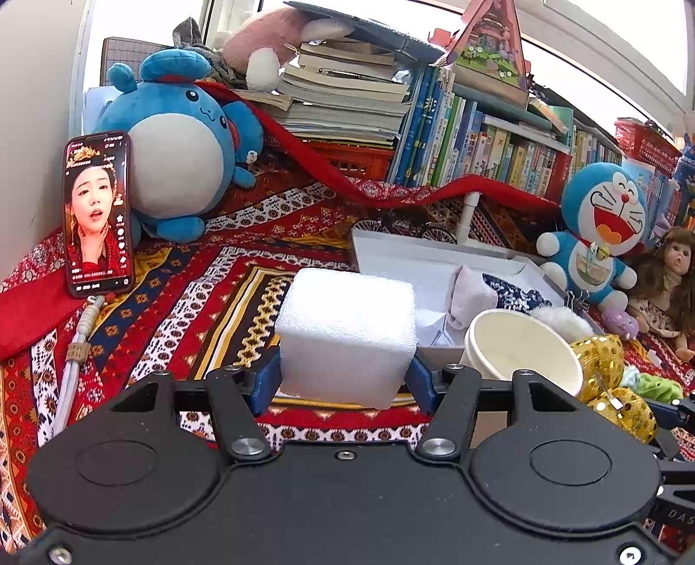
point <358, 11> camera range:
55.4 cm.
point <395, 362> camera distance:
12.2 cm.
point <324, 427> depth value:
20.0 cm.
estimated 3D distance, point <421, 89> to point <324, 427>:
48.4 cm.
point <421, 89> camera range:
44.5 cm.
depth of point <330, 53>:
42.6 cm.
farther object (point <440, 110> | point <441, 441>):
Point <440, 110>.
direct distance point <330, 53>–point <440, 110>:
20.0 cm.
